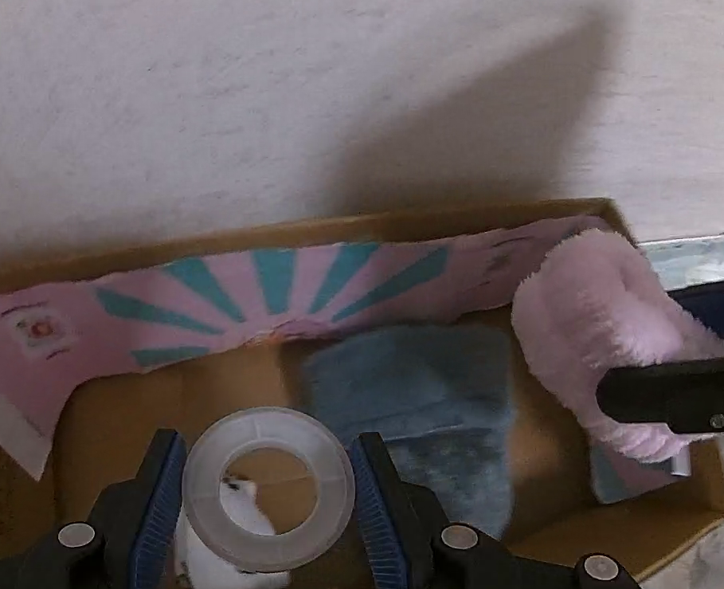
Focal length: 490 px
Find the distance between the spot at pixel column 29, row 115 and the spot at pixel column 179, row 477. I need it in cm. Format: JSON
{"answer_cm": 13.0}
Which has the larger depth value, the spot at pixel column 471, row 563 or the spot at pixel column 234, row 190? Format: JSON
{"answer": "spot at pixel column 234, row 190"}
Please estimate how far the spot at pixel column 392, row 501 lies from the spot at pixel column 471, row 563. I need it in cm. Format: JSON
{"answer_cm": 2.3}
